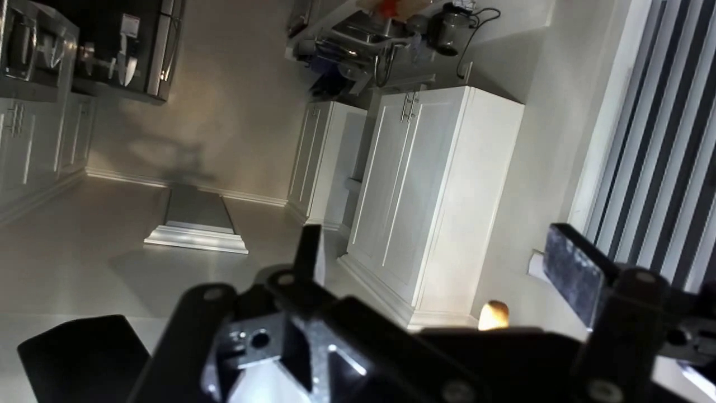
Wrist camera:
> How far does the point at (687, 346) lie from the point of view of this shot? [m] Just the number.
0.11
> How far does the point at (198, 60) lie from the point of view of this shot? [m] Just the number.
3.91
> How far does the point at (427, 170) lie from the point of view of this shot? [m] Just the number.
1.91
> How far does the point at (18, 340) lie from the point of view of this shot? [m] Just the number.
1.06
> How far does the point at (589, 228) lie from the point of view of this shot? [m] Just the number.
1.54
